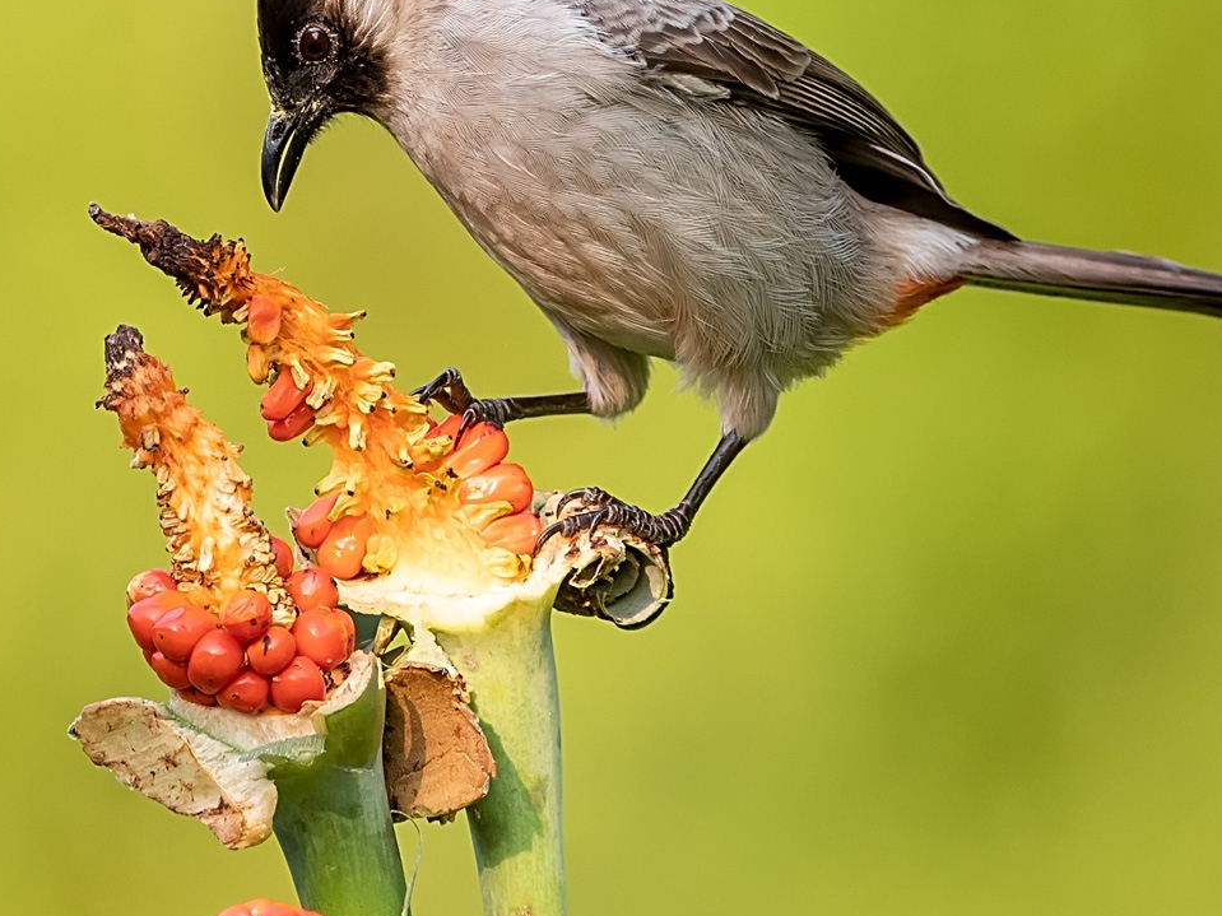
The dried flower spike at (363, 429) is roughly 3 centimeters across.
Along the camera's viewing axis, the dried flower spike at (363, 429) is 51 centimeters out.
